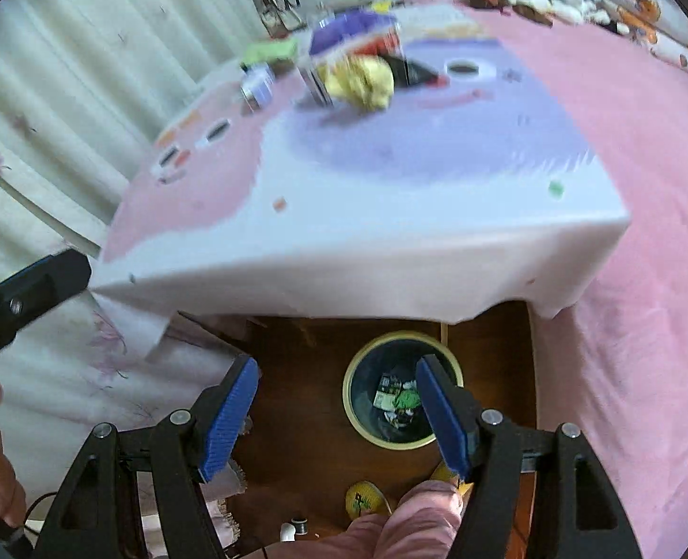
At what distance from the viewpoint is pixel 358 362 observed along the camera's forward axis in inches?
22.59

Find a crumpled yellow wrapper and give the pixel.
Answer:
(362, 80)

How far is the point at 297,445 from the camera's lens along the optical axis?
30.79 inches

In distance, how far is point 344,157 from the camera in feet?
0.838

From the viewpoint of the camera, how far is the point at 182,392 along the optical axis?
59.1 cm

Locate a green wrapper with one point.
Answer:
(407, 400)

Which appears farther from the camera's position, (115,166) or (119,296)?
(115,166)

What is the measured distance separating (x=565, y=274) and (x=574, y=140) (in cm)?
12.7

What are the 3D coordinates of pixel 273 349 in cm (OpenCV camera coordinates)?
(-23.3, 23.1, 93.3)

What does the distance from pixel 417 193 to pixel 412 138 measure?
0.068m

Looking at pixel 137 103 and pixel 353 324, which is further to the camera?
pixel 353 324

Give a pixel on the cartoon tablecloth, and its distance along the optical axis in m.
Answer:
(393,196), 0.220 m

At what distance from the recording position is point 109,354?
0.399 meters

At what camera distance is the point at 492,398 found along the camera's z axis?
654 millimetres

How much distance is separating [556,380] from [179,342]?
2.480ft

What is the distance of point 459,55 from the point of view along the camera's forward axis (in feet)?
0.933

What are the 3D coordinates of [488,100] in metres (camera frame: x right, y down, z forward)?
(0.149, -0.185, 0.233)

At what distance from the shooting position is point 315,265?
22.6cm

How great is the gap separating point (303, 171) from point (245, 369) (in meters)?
0.211
